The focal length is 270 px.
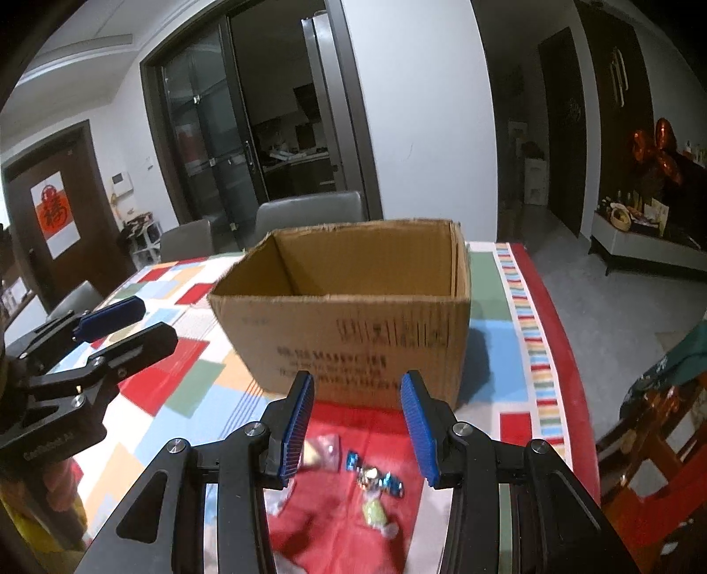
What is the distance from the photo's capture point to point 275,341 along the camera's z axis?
0.24m

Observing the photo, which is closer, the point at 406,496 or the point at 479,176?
the point at 406,496

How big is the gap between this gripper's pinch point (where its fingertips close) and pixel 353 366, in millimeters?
103

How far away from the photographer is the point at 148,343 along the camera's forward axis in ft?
0.34

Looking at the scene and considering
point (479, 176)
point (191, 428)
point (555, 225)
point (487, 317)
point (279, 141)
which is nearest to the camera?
point (191, 428)

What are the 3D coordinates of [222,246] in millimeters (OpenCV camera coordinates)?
(-1057, -454, 1912)

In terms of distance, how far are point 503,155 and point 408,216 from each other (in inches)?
98.71

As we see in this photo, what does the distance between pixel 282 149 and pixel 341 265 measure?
3867 mm

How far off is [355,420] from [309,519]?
0.12 m

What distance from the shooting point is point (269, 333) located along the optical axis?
232 mm

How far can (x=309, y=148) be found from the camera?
3.39 m

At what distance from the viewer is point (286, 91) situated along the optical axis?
2.69 m

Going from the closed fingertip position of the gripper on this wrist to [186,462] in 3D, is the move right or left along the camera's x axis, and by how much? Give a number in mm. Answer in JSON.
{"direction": "left", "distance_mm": 51}

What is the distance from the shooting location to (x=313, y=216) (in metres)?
0.71

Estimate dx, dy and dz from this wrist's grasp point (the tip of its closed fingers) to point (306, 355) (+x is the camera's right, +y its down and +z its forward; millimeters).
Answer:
(-47, 9, 108)

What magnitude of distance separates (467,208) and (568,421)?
121.6 cm

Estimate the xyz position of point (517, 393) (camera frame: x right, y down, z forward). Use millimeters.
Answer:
(176, 99, 252)

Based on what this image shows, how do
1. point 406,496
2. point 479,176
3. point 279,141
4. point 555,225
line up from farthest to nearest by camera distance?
point 279,141
point 555,225
point 479,176
point 406,496

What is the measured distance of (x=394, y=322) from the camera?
7.33 inches

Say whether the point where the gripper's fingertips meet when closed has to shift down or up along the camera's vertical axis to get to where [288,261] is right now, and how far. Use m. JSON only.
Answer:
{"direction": "up", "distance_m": 0.095}

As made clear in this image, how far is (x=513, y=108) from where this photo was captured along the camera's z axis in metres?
2.37

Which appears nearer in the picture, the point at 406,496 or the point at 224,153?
the point at 406,496

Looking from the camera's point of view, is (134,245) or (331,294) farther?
(134,245)

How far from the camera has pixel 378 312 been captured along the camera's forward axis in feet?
0.61

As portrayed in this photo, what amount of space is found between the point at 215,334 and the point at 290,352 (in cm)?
27.6

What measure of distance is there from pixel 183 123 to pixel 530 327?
2202mm

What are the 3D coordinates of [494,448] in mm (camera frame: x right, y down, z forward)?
(43, 45, 69)
